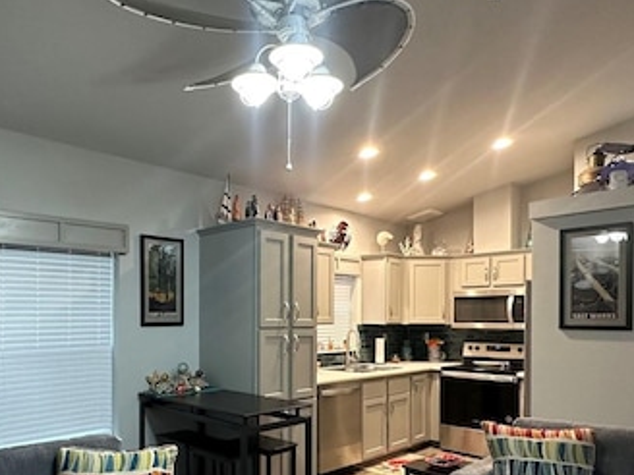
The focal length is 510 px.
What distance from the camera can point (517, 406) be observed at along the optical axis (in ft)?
16.9

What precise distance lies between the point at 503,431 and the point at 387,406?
2464 mm

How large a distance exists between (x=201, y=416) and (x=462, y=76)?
2.68m

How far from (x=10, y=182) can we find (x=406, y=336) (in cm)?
488

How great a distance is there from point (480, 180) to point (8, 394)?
495cm

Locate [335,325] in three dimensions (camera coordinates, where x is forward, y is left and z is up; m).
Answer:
(5.70, -0.16, -1.00)

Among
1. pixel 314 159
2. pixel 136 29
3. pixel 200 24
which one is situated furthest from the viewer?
pixel 314 159

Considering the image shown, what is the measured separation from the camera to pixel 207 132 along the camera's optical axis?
360 centimetres

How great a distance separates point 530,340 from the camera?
4.08m

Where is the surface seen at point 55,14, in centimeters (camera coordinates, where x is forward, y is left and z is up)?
(225, 116, 97)

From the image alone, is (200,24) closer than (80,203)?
Yes

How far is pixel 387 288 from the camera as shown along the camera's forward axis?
5.97 metres

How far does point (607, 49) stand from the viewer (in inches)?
140

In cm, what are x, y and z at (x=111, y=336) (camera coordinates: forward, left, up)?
(346, 151, -72)

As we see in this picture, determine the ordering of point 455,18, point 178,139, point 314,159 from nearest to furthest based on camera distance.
point 455,18 → point 178,139 → point 314,159

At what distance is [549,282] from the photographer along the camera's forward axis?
392 centimetres

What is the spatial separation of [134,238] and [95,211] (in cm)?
36

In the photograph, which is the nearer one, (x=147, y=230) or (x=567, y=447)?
(x=567, y=447)

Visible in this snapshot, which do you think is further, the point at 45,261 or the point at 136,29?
the point at 45,261

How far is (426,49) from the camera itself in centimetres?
314

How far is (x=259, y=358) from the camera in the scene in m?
3.71

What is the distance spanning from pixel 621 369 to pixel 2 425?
13.0 ft

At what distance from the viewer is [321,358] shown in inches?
217
